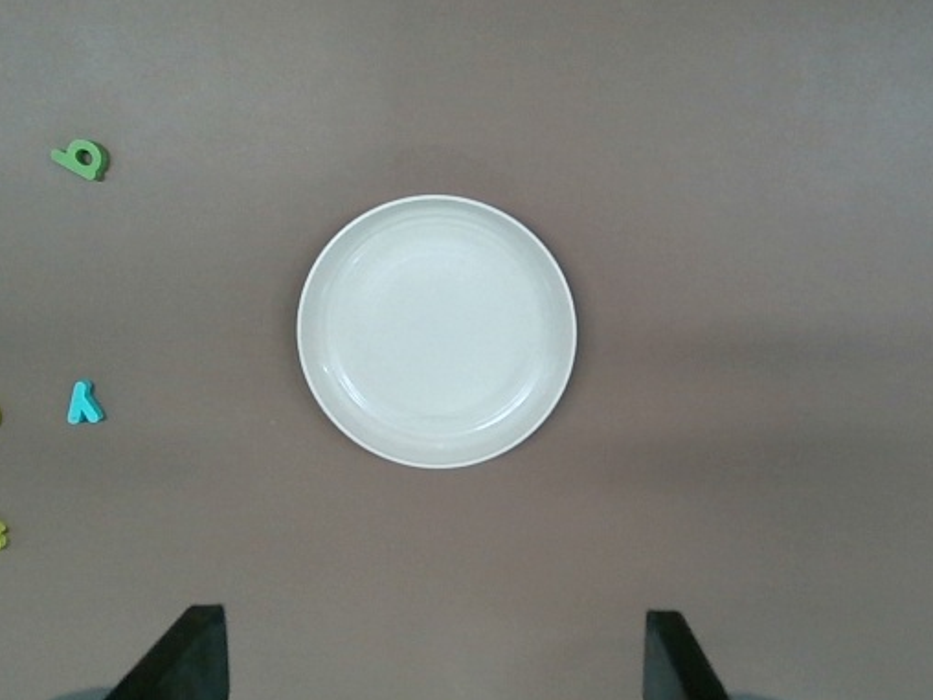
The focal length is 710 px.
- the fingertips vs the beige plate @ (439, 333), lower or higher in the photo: lower
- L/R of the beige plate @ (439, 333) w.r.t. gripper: left
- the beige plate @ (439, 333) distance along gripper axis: 37 cm
